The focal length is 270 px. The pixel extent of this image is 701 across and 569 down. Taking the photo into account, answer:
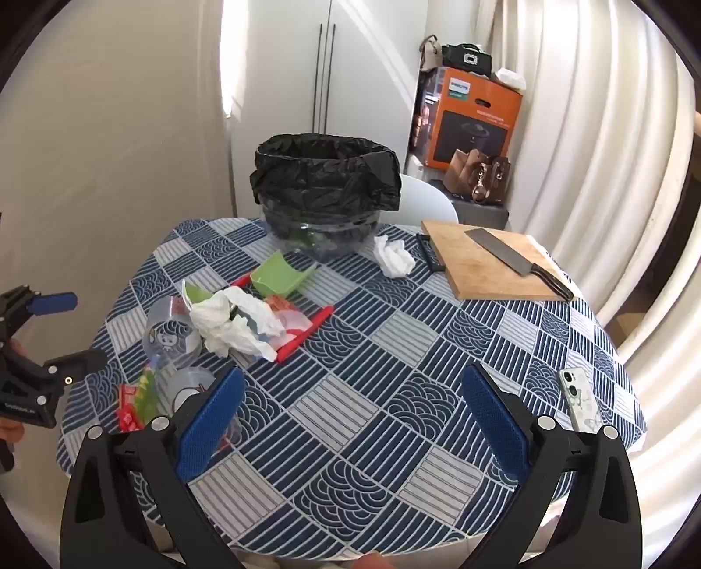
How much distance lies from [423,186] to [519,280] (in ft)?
1.211

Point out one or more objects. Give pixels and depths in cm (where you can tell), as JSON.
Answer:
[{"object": "cleaver", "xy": [508, 258], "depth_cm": 51.5}, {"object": "orange box", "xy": [473, 118], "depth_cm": 97.7}, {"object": "phone", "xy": [581, 398]}, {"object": "wooden cutting board", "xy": [486, 267], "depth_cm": 49.0}, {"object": "blue patterned cloth", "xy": [394, 350], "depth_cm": 35.0}]

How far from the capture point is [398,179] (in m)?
0.385

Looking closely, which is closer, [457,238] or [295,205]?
[295,205]

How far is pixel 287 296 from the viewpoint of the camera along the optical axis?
0.408 metres

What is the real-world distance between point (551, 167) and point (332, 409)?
3.934ft

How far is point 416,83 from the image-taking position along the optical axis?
42.70 inches

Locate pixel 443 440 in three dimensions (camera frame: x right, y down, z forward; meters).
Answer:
(0.106, 0.169, 0.258)

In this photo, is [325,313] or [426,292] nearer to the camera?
[325,313]

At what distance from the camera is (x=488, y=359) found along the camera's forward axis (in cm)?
34.7

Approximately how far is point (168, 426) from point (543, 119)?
4.587 ft

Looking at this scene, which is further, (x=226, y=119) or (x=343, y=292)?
(x=226, y=119)

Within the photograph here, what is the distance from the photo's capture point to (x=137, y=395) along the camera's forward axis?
0.668ft

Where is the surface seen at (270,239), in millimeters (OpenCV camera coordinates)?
(-157, -103, 518)

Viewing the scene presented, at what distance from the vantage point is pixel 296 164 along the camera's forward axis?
340mm

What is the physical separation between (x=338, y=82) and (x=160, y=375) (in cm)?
143.8

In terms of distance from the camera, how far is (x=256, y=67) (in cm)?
96.8

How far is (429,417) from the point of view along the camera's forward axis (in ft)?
0.918
